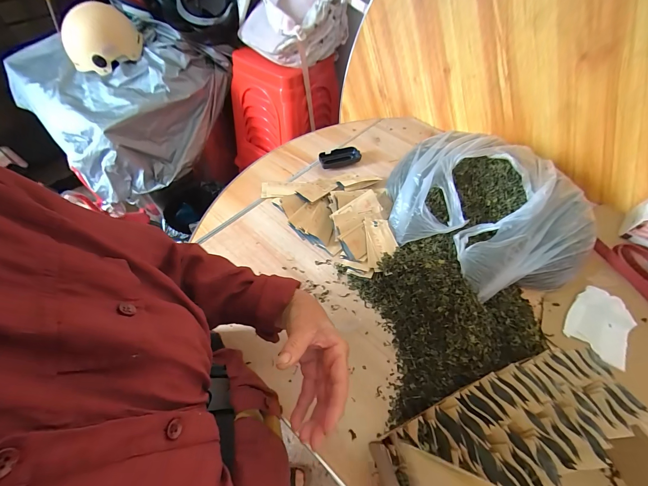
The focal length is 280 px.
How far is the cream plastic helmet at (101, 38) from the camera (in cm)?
95.8
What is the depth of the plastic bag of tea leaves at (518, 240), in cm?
58.4
